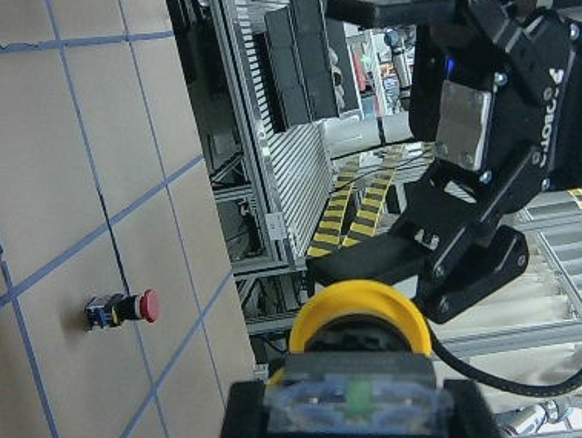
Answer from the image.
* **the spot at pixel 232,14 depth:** 189.3 centimeters.
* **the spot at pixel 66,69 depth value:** 89.8 centimeters.
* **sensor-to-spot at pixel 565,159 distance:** 28.6 centimeters.
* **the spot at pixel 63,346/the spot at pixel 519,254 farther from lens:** The spot at pixel 63,346.
